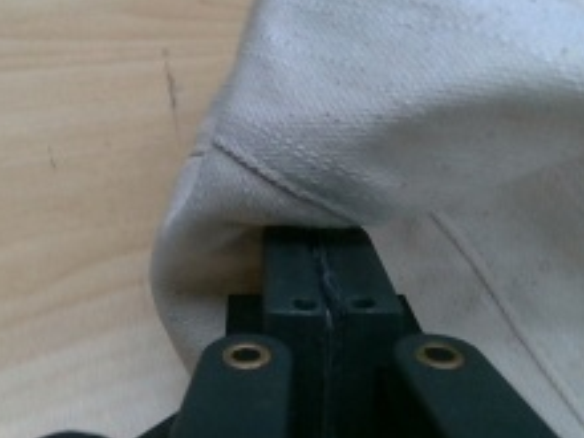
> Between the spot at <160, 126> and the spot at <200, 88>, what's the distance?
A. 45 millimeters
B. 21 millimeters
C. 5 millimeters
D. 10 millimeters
B
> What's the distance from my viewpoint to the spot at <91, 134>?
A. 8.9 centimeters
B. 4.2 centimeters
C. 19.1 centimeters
C
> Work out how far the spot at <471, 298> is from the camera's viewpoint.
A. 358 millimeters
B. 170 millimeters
B
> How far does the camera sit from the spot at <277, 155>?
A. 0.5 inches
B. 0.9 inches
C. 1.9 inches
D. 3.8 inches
D
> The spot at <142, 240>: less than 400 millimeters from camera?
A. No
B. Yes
B
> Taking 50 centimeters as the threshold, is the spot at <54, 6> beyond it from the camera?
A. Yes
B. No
B
